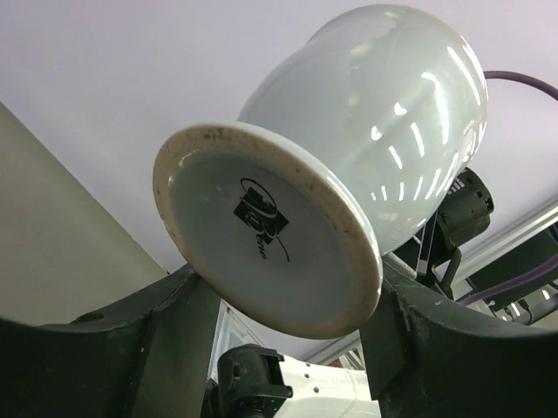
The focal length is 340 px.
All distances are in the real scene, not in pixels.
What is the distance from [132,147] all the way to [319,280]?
609 millimetres

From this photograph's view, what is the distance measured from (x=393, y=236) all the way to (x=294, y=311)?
0.124ft

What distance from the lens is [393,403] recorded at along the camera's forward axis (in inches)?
3.45

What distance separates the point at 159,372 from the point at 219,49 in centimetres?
57.9

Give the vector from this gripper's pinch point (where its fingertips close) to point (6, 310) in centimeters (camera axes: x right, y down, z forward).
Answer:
(-27.9, 8.2, 18.9)

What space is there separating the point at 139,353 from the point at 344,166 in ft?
0.205

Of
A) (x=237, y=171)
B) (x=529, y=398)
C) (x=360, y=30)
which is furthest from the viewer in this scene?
(x=360, y=30)

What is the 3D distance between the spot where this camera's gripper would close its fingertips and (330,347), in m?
0.686

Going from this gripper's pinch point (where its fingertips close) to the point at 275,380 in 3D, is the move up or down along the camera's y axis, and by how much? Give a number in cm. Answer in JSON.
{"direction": "down", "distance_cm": 18.0}

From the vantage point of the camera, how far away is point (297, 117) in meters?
0.091

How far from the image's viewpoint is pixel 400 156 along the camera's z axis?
3.78 inches

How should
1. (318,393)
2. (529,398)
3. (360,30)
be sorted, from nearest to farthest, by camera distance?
(529,398)
(360,30)
(318,393)

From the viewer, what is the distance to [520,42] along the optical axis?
58.1 centimetres

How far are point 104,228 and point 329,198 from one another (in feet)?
1.854

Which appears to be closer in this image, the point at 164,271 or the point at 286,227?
the point at 286,227

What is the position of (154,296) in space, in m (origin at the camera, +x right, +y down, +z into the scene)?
(-0.034, 0.023, 0.089)

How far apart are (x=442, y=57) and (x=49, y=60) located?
2.185 ft

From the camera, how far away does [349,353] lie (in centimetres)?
78.1

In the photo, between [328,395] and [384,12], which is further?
[328,395]

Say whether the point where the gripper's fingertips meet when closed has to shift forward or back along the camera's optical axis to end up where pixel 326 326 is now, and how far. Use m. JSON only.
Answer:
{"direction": "back", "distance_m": 0.057}

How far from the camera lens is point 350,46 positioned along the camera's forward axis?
0.103 m

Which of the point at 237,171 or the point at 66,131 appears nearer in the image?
the point at 237,171

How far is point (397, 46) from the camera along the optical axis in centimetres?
10.5

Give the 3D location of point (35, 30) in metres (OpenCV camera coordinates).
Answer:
(-0.405, -0.292, 0.550)

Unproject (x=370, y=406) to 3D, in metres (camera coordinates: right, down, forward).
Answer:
(0.114, 0.259, 0.443)

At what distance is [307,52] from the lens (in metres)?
0.108

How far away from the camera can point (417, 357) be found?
7.1cm
